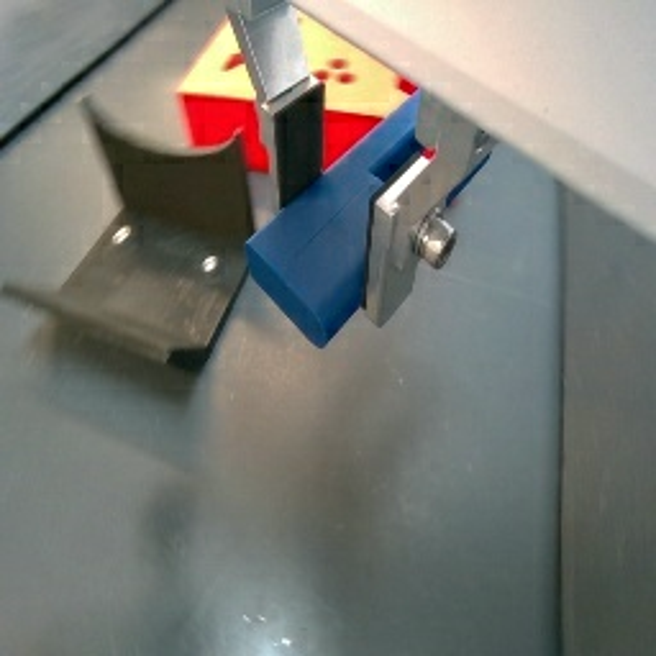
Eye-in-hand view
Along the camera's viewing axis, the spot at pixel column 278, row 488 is 0.211m out.
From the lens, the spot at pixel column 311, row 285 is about 0.136m away.
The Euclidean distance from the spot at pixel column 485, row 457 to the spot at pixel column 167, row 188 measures 0.245m.
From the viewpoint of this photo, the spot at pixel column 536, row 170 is 0.334m away.
